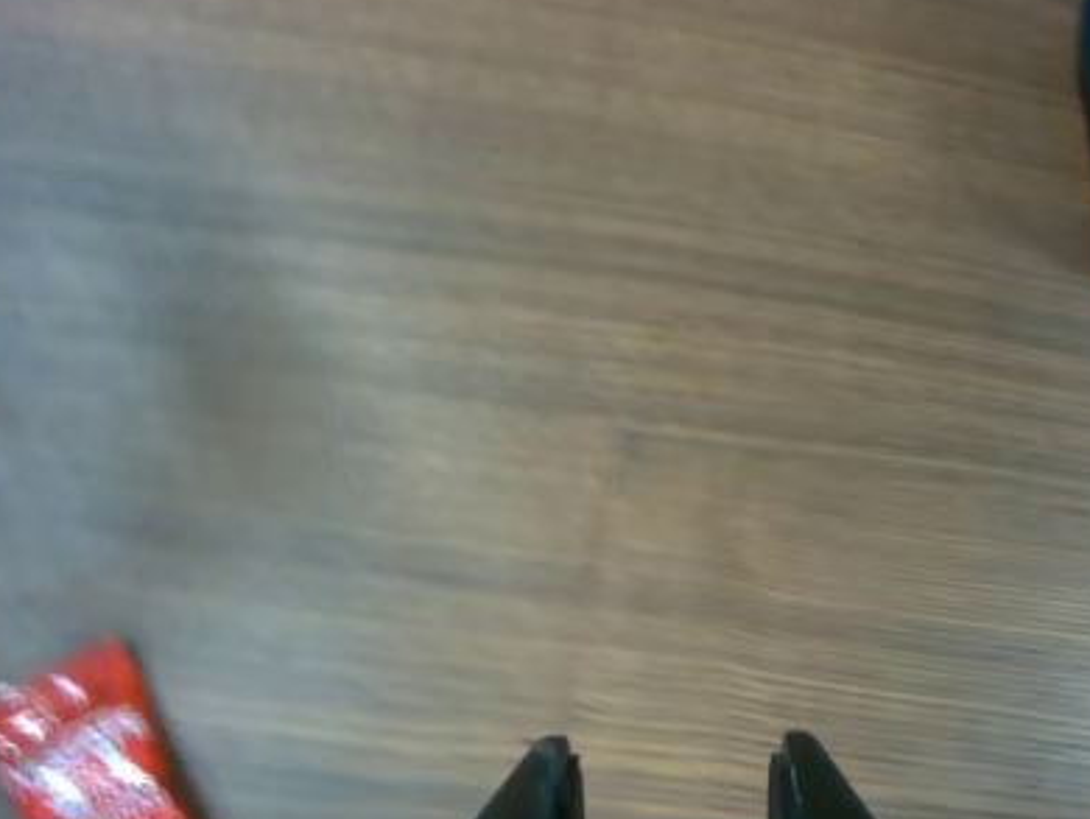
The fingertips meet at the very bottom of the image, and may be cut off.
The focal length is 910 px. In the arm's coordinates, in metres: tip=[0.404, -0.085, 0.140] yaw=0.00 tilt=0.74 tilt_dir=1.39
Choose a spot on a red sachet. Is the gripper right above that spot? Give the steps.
Red sachet: pixel (68, 725)
Spot straight below the gripper: (587, 741)
Gap right in the picture ≈ -0.125 m
Gap up in the picture ≈ 0.003 m
Picture right, in the arm's axes = (cos(yaw), sin(yaw)) = (cos(0.00), sin(0.00)) = (1.000, 0.000)
Picture up, in the arm's axes = (-sin(yaw), cos(yaw)) = (0.000, 1.000)
Move = gap right · picture right + gap up · picture up = -0.125 · (1.000, 0.000) + 0.003 · (0.000, 1.000) = (-0.125, 0.003) m
Goal = tip + move = (0.404, -0.085) + (-0.125, 0.003) = (0.279, -0.082) m
Distance to move = √((-0.125)² + 0.003²) = 0.125 m
Lined up (within 0.02 m)? 0.125 ≥ 0.02, so no
